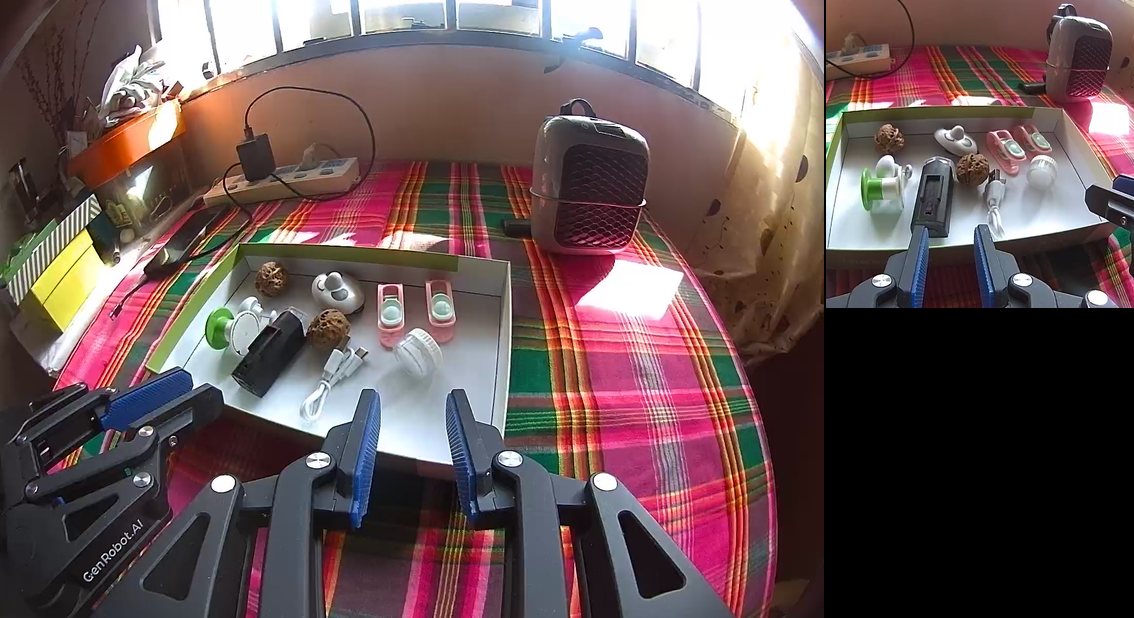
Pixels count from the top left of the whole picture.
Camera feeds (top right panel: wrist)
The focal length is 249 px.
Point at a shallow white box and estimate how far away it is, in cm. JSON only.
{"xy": [1050, 218], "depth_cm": 19.9}
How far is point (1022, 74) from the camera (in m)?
0.407
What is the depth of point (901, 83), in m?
0.346
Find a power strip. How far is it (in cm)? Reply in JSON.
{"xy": [827, 69], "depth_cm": 33.8}
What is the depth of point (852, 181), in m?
0.211
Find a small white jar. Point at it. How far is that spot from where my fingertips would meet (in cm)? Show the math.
Where the fingertips would meet: pixel (949, 234), depth: about 13.1 cm
Small white jar: pixel (1042, 172), depth: about 20.6 cm
Ahead = object depth - fingertip depth = 20.6 - 13.1 = 7.5 cm
Right of the fingertips: about 8.1 cm
Down from the fingertips: about -3.3 cm
Total distance = sqrt(ahead^2 + right^2 + down^2) = sqrt(7.5^2 + 8.1^2 + (-3.3)^2) = 11.5 cm
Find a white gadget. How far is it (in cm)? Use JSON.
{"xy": [956, 141], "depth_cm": 22.4}
